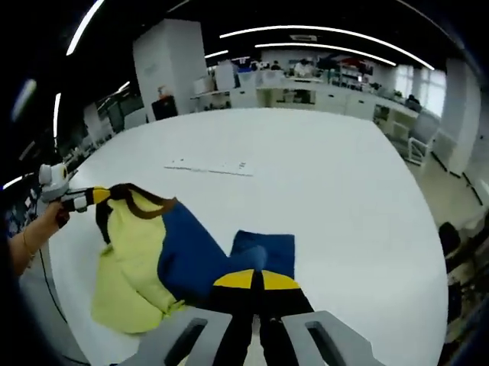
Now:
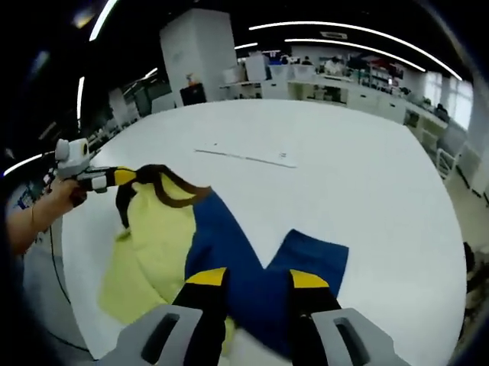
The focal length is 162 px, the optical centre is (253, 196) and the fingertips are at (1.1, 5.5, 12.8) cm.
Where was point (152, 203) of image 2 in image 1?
[126, 217]
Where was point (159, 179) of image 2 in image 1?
[130, 195]
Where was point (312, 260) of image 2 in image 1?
[260, 253]
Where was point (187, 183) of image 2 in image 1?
[155, 196]
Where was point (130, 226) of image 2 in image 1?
[111, 241]
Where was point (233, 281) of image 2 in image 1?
[200, 281]
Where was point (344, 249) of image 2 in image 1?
[290, 237]
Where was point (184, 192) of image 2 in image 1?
[153, 204]
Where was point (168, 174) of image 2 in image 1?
[137, 190]
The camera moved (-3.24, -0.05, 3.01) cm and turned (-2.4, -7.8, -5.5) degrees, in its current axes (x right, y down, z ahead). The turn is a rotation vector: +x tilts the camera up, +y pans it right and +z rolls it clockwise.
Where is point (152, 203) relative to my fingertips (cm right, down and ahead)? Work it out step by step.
Same point in image 1: (126, 217)
Lens distortion: too large to triangulate
Depth by eye: about 26.0 cm
Right of the camera: about -18.8 cm
Down from the camera: about 1.2 cm
From the fingertips = (right, down, depth) - fingertips = (-18.8, 1.2, 26.0) - (1.1, 5.5, 12.8) = (-19.9, -4.3, 13.2) cm
If I closed now, would that point be between the fingertips? no
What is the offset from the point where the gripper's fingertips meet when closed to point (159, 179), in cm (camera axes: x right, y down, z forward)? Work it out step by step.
Same point in image 1: (130, 195)
Lens distortion: too large to triangulate
Depth by eye: about 27.8 cm
Right of the camera: about -18.4 cm
Down from the camera: about -3.4 cm
From the fingertips = (right, down, depth) - fingertips = (-18.4, -3.4, 27.8) - (1.1, 5.5, 12.8) = (-19.5, -8.9, 15.0) cm
If I closed now, would that point be between the fingertips? no
